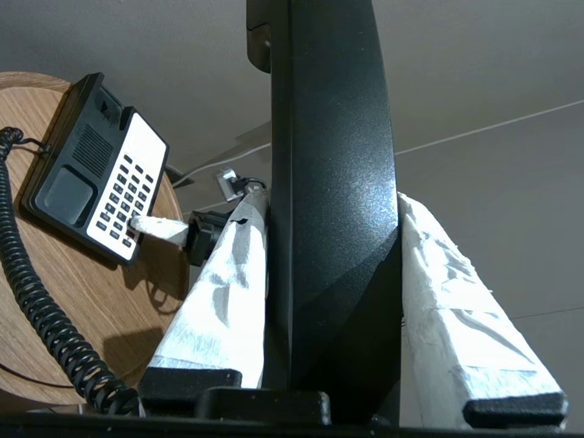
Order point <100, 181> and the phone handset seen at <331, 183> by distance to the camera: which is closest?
phone handset seen at <331, 183>
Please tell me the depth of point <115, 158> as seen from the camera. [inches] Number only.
20.3
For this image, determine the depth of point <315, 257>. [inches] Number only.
3.8
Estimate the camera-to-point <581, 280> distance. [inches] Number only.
32.5
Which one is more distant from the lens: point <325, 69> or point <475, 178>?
point <475, 178>
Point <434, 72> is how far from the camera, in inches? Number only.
31.0
